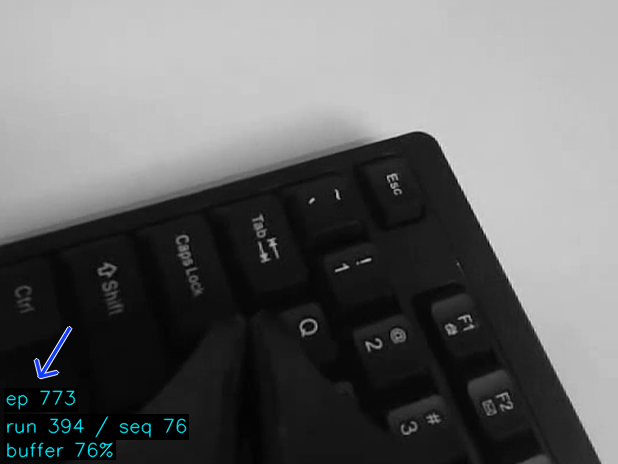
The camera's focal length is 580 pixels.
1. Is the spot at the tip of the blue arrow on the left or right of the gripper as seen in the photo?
Left.
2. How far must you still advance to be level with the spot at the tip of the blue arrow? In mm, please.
5 mm.
